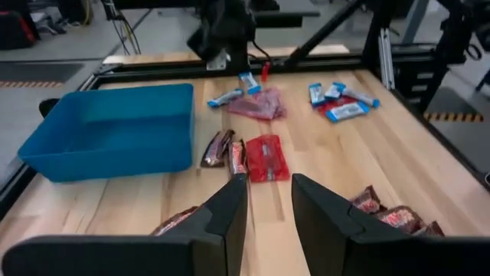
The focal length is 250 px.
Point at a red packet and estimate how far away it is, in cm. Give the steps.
Position in the image: (266, 161)
Edge pixels: (247, 162), (283, 156)
Size in pixels = √((283 − 247)² + (162 − 156)²) = 36 px
True size ≈ 6.4 cm
Depth = focal length × true size ÷ size in pixels = 250 × 6.4 ÷ 36 = 44.4 cm
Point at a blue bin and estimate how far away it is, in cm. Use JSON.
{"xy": [116, 133], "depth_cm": 49.5}
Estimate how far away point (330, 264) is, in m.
0.068
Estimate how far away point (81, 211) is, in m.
0.360
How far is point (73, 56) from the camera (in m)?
2.886
